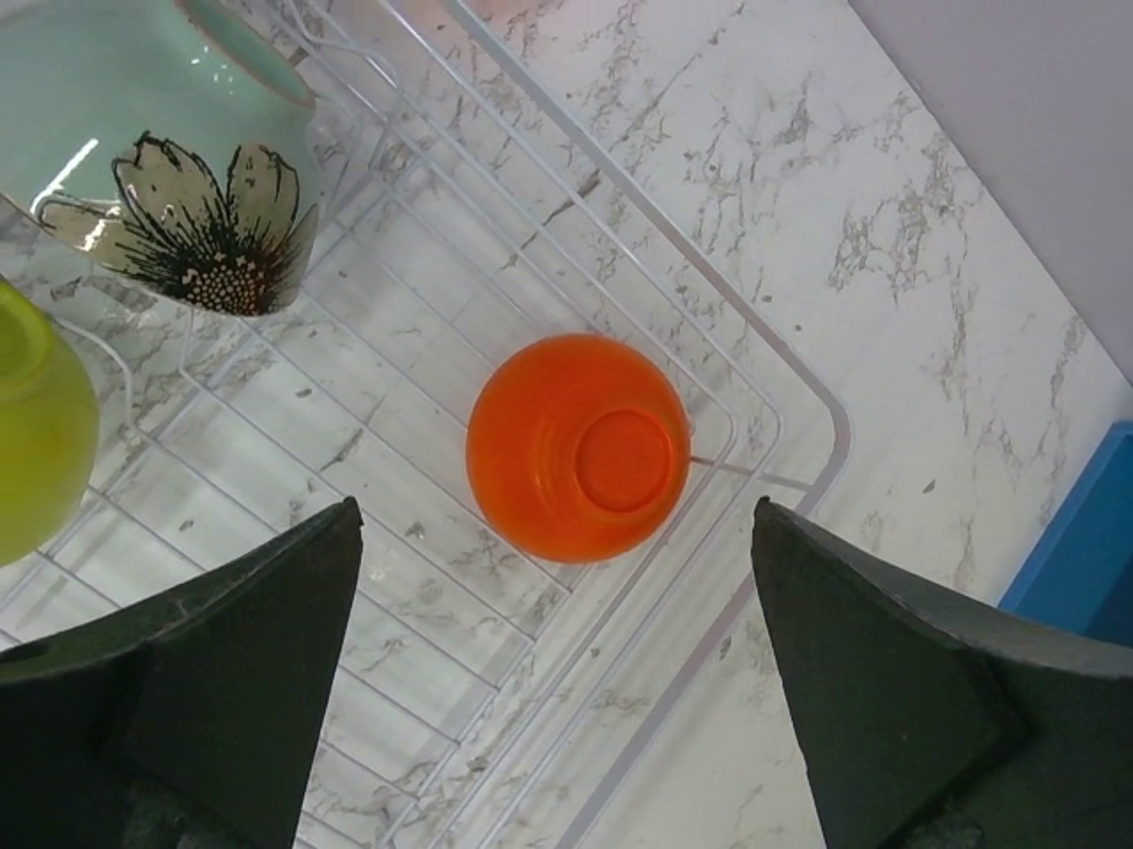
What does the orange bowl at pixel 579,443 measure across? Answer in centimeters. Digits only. 10.1
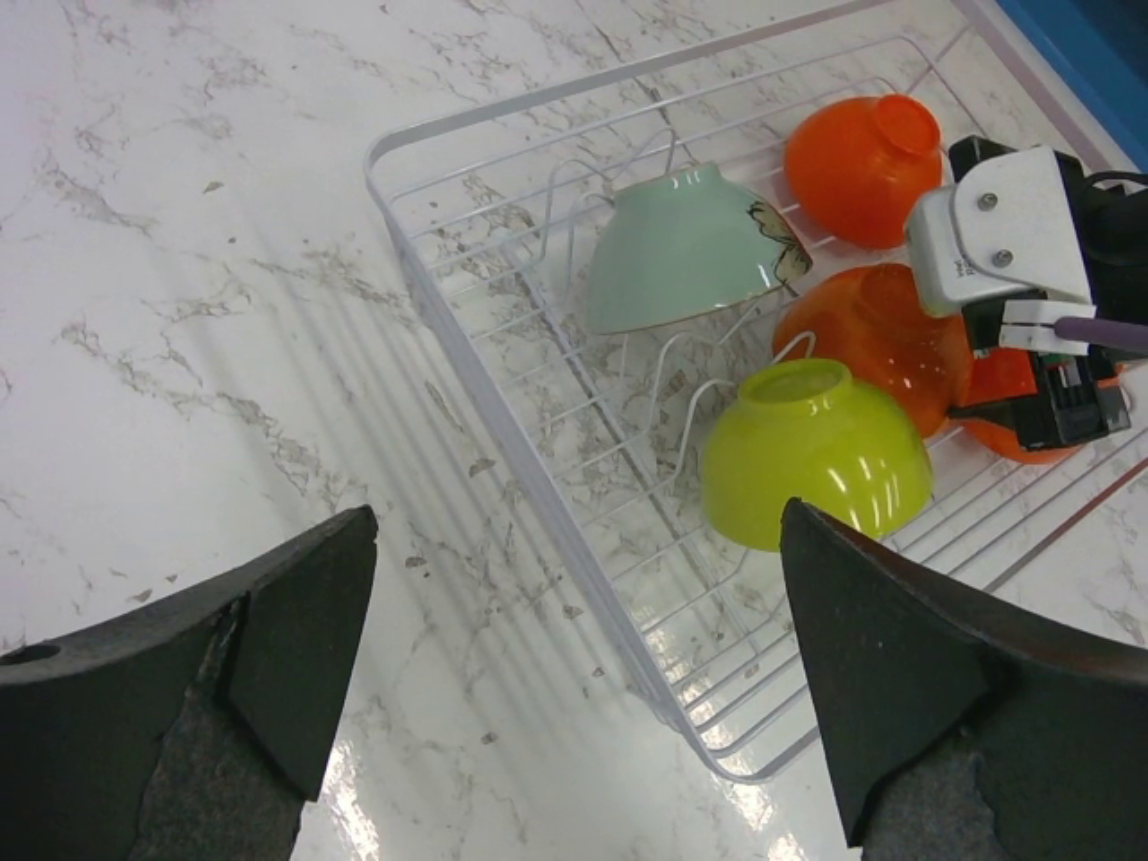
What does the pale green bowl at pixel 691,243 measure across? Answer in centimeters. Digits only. 9.2
